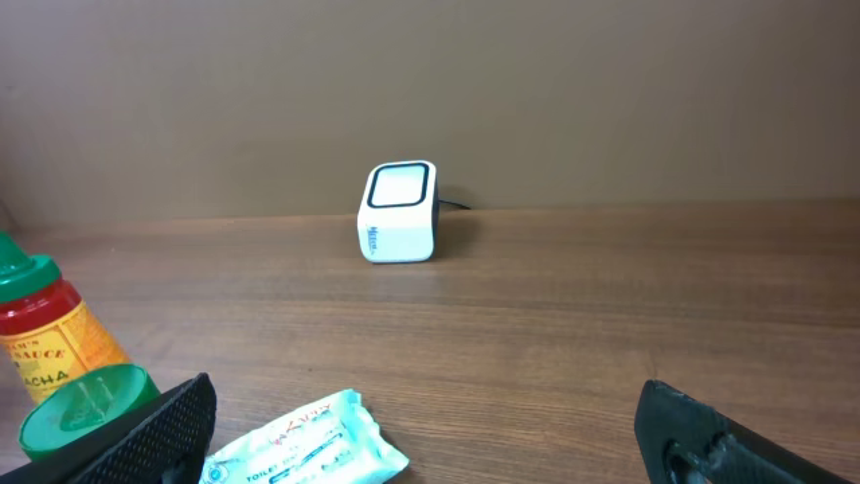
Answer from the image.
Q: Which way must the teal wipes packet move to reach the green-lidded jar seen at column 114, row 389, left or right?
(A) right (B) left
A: B
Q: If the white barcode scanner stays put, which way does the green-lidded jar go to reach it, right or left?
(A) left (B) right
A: B
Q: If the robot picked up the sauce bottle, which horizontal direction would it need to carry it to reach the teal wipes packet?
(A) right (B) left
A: A
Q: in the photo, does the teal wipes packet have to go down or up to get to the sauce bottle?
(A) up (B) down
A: A
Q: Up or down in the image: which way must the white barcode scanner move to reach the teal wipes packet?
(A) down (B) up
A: A
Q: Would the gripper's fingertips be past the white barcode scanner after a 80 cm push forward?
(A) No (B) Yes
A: B
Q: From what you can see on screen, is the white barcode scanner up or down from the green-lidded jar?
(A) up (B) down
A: A
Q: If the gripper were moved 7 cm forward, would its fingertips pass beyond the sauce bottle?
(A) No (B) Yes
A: A
